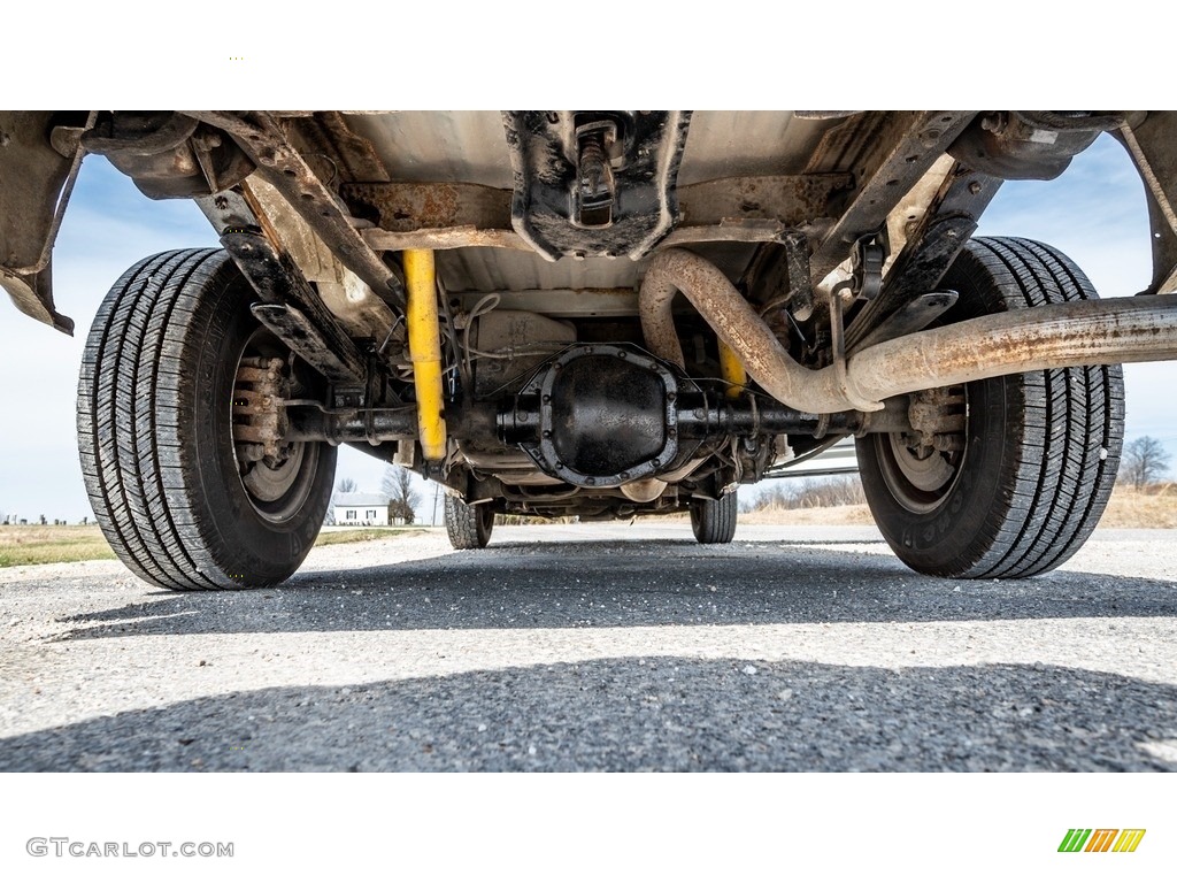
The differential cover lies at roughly 1.64 meters from the camera.
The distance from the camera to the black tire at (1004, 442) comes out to 1.50 meters.
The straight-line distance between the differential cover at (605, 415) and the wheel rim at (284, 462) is 0.73 meters.
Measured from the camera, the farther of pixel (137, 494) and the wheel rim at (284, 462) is the wheel rim at (284, 462).
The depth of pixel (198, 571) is 1.49 meters.
